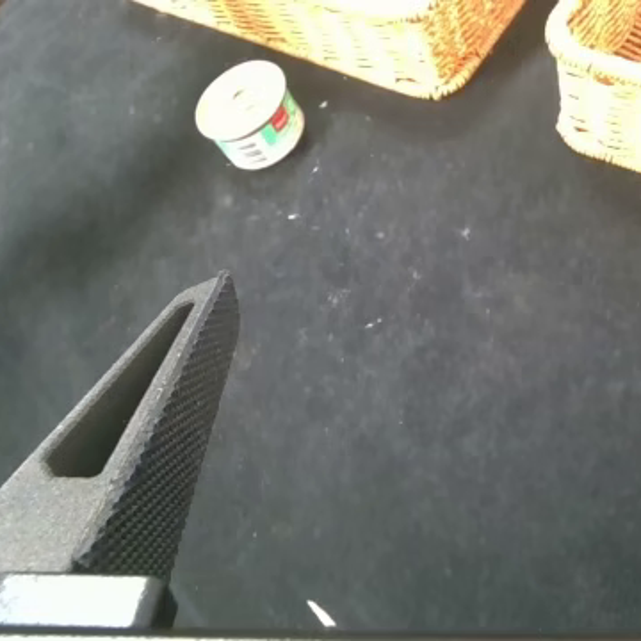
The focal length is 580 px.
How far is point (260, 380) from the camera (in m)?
0.339
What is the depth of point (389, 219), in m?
0.352
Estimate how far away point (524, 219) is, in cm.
32.1
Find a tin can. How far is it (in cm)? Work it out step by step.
Location: (248, 113)
Edge pixels: (226, 72), (272, 165)
Size in pixels = sqrt((272 - 226)^2 + (165 - 72)^2) = 104 px
Physical size: about 7.2 cm
Distance = focal length * physical size / size in pixels = 580 * 7.2 / 104 = 40.2 cm
